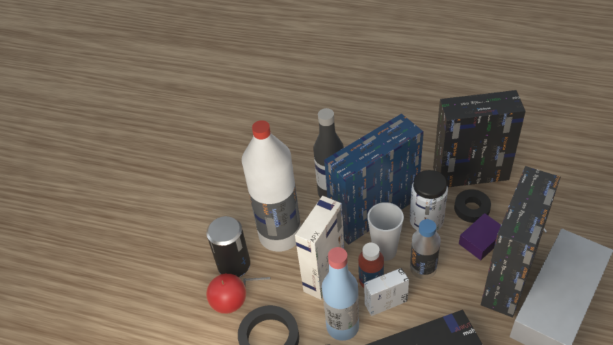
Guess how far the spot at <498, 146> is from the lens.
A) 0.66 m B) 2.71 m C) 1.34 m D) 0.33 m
C
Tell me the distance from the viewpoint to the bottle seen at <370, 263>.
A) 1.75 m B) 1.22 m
B
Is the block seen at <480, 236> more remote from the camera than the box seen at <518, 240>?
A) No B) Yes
B
